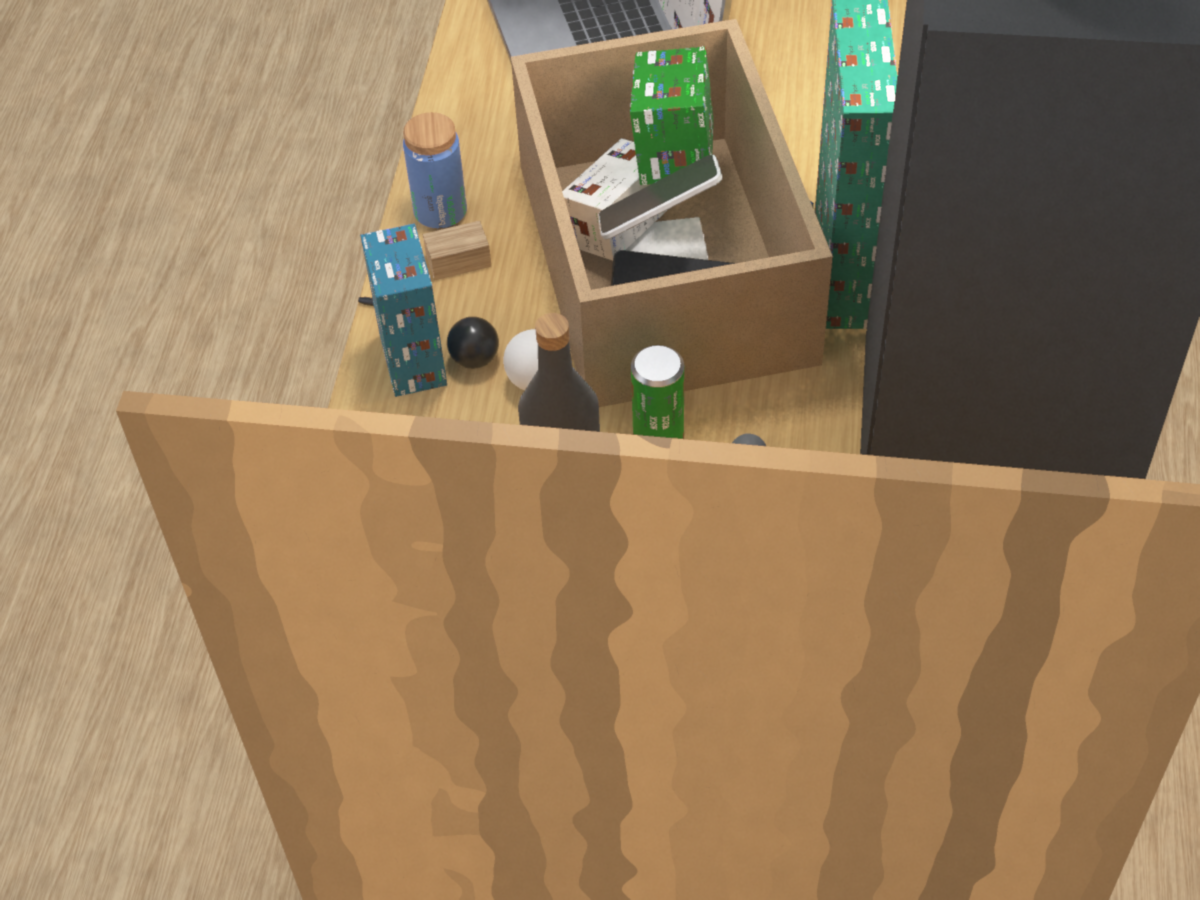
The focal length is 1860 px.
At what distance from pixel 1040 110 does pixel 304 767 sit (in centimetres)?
95.8

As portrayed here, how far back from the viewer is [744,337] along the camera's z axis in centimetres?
194.2

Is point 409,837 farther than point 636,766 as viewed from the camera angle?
Yes

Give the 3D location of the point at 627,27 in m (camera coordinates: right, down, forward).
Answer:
(0.035, -0.532, 2.338)

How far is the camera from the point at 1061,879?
1816mm

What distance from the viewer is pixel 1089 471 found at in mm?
1738

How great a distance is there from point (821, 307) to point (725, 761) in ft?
1.635

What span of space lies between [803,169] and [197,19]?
1.764 metres

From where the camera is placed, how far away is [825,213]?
1.996 m

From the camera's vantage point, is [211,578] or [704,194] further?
[704,194]

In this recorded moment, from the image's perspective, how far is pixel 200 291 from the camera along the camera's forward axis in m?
3.117

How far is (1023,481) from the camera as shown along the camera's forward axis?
1.343 m

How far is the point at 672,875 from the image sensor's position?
193.0 centimetres

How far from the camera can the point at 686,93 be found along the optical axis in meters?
1.979

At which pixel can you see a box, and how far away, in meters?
(670, 111), 1.963 meters

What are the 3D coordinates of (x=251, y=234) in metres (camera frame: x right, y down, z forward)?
(-0.600, -0.371, 3.195)

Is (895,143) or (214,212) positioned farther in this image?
(214,212)

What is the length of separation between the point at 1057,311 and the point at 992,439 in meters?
0.183

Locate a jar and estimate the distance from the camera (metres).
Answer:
[434, 170], 2.072 metres
